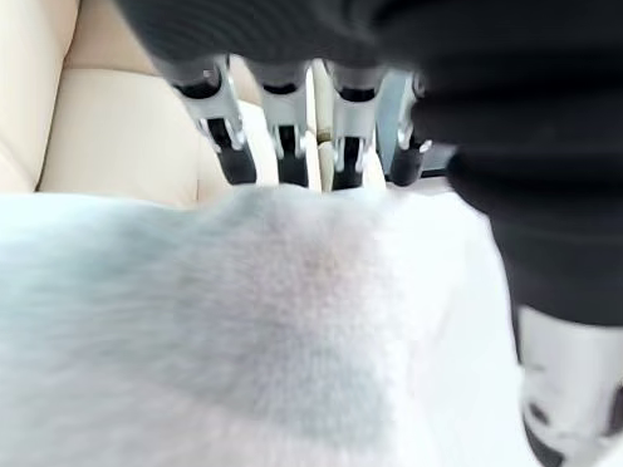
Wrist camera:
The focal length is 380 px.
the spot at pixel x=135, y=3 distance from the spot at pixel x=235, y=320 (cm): 7.6
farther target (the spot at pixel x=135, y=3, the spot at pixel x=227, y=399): spot at pixel x=227, y=399
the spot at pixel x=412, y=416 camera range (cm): 8.3
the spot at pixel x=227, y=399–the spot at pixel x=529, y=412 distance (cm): 6.6
